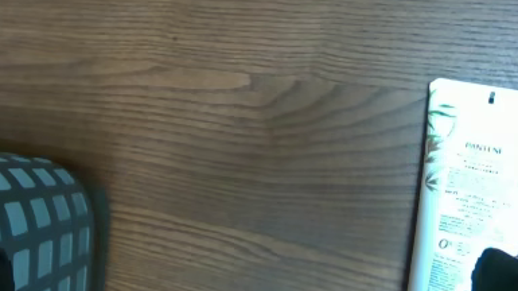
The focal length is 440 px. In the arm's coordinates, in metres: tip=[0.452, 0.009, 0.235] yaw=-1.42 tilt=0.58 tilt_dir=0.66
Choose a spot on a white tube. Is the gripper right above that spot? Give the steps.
White tube: pixel (493, 123)
Going straight down, the gripper lands at: (334, 179)
Offset right in the image ≈ 0.103 m
Offset up in the image ≈ 0.041 m
Image right, in the arm's axes = (cos(yaw), sin(yaw)) = (cos(-1.42), sin(-1.42)) = (0.150, -0.989)
Image up, in the arm's axes = (-sin(yaw), cos(yaw)) = (0.989, 0.150)
Move = offset right × image right + offset up × image up = 0.103 × (0.150, -0.989) + 0.041 × (0.989, 0.150) = (0.056, -0.096) m
New position = tip + move = (0.452, 0.009) + (0.056, -0.096) = (0.508, -0.087) m
Distance to move = √(0.056² + (-0.096)²) = 0.111 m
Lined up (within 0.02 m)? 0.111 ≥ 0.02, so no
